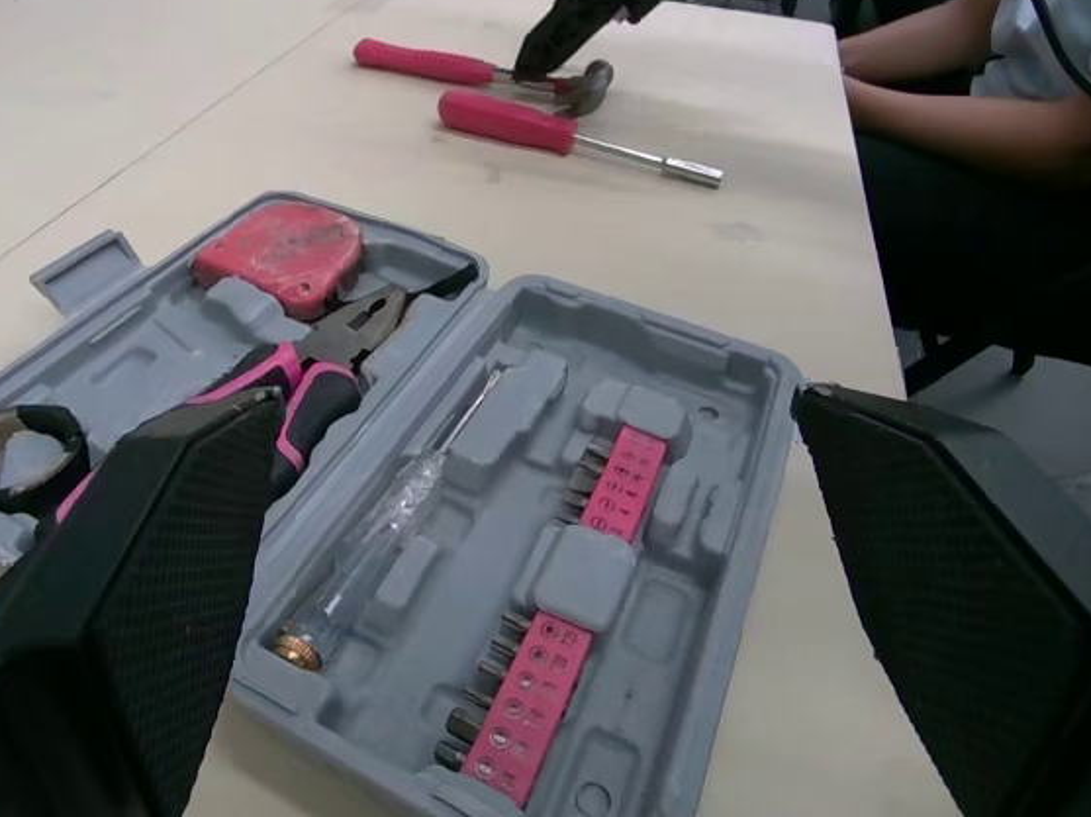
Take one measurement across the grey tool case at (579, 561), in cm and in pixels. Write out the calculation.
Physical span ≈ 13.4 cm
Endpoints: (293, 488), (747, 604)
Span in pixels = √((747 - 293)² + (604 - 488)²) = 469 px
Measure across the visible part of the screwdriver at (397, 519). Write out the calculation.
Physical span ≈ 1.5 cm
Endpoints: (375, 503), (415, 531)
Span in pixels = √((415 - 375)² + (531 - 503)²) = 49 px
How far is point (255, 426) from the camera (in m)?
0.090
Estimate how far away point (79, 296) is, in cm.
28.6
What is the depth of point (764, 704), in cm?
20.5
